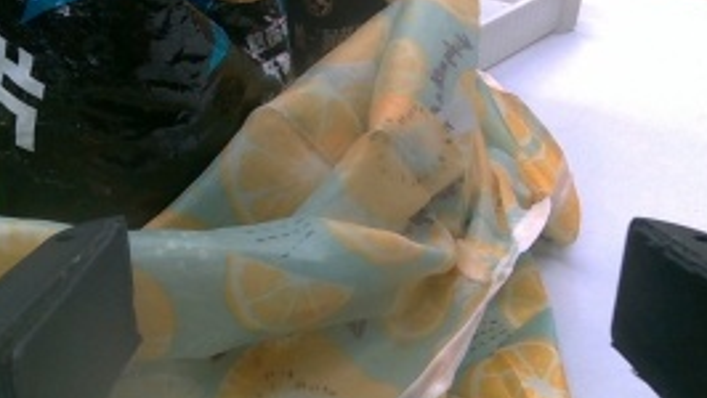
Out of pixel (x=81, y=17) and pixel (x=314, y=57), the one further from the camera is pixel (x=314, y=57).
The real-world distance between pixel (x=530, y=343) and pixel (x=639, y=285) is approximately 9.6 cm.
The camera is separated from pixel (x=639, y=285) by 9.4 cm.
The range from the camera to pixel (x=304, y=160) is 14.4 cm.
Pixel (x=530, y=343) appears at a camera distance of 18.4 cm.
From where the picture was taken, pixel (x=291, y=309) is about 12.9 cm away.
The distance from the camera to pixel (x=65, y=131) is 13.2 cm.
